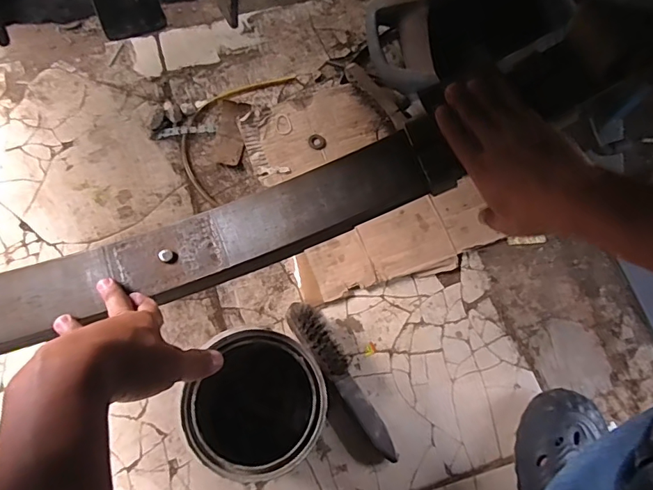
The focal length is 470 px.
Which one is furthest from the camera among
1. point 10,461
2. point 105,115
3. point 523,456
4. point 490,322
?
point 105,115

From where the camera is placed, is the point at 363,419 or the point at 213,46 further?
the point at 213,46

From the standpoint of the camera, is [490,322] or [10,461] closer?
[10,461]

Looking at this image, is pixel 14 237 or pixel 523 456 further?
pixel 14 237

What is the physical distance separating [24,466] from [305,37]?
30.24 inches

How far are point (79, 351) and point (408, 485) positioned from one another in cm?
48.4

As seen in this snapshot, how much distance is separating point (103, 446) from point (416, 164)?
13.28 inches

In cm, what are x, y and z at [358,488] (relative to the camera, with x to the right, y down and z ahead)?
(4.0, 31.0, 60.4)

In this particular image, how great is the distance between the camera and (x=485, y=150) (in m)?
0.414

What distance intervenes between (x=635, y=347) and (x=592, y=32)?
49.2 centimetres

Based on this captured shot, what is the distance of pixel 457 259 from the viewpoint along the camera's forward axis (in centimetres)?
72.5

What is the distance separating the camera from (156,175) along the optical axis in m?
0.741

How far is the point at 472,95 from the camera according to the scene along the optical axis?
0.442m

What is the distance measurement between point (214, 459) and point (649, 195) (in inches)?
17.48

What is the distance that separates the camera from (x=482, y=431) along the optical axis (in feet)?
2.069

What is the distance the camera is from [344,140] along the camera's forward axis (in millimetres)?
772

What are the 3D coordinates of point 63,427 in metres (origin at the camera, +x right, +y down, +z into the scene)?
(-0.132, 0.092, 0.239)

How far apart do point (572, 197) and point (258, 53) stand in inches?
24.88

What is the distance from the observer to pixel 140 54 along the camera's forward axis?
2.653 feet

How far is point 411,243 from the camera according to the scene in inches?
28.49

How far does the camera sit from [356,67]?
76.6cm

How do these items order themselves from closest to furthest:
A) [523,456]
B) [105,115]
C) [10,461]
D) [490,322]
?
[10,461] → [523,456] → [490,322] → [105,115]

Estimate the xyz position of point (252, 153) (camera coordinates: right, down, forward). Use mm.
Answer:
(-117, -145, 750)
